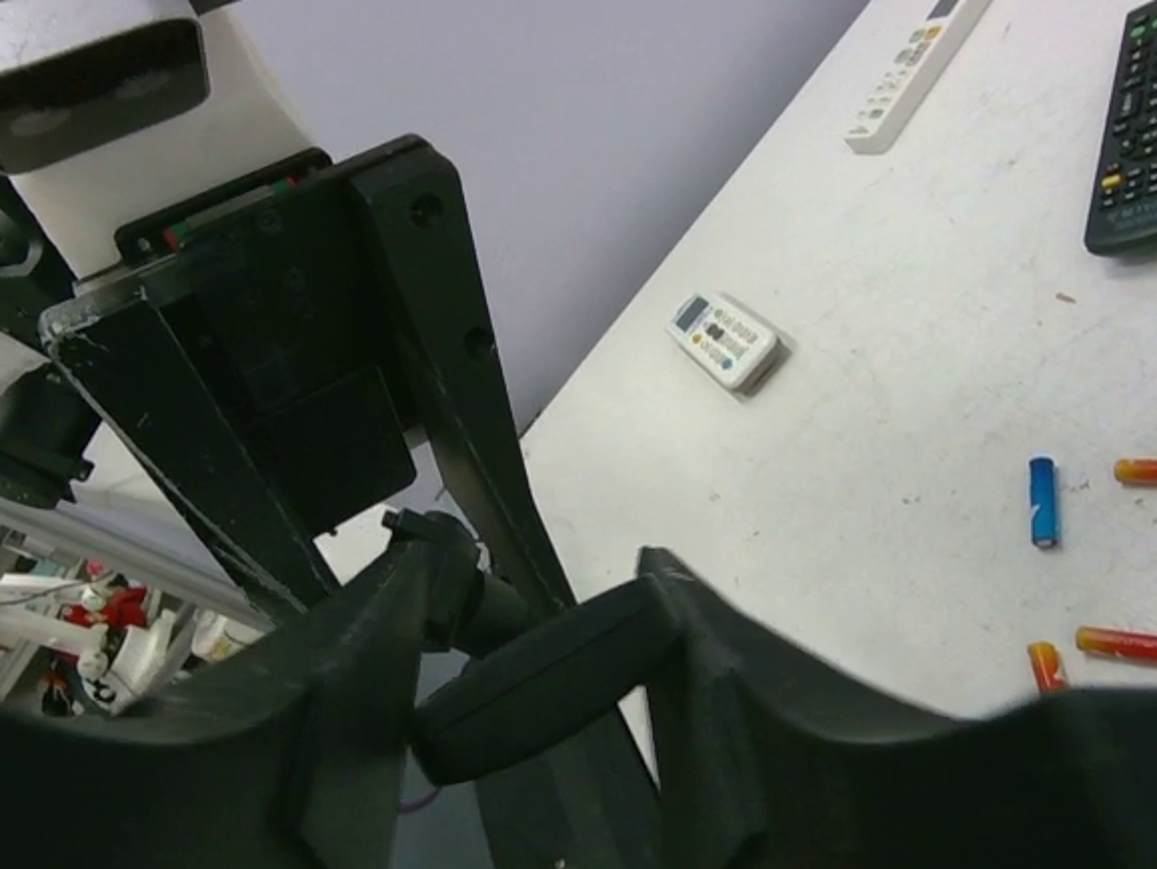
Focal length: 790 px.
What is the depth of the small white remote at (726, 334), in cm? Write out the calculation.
Physical size ≈ 5.2 cm
Edges: (698, 365), (748, 313)
Apparent size = √((748 − 698)² + (365 − 313)²) = 72 px
Distance = focal length × physical size ÷ apparent size = 790 × 5.2 ÷ 72 = 57.1 cm
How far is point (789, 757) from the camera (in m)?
0.06
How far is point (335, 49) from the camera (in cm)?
66.5
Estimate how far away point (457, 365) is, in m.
0.18
